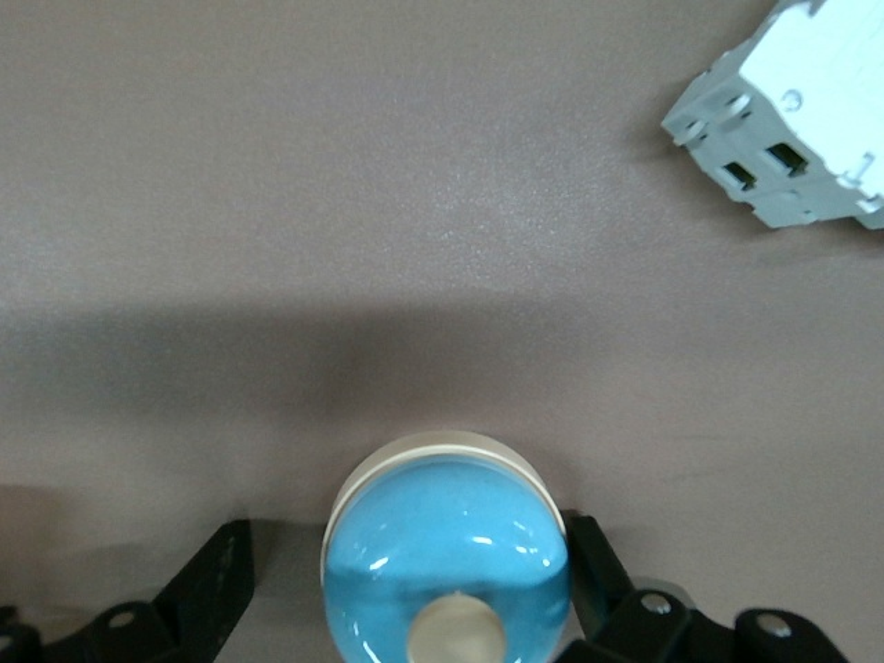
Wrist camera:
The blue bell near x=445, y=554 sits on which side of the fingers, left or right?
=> Right.
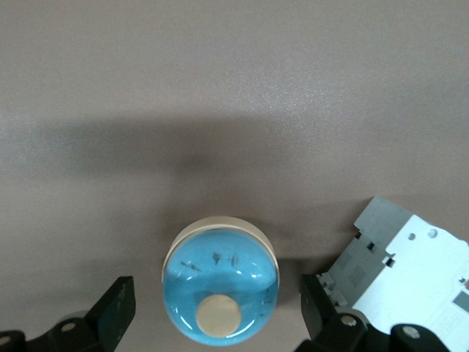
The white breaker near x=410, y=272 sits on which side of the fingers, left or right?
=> Right.
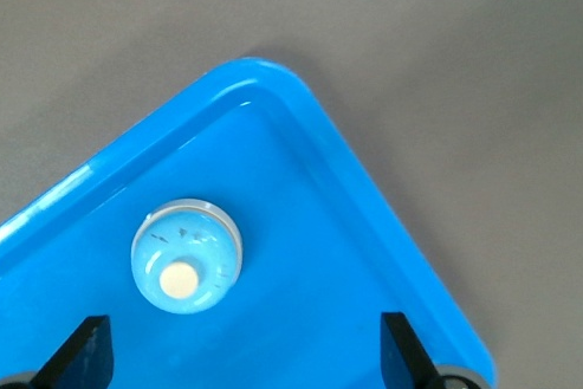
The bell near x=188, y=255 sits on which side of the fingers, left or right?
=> Left.
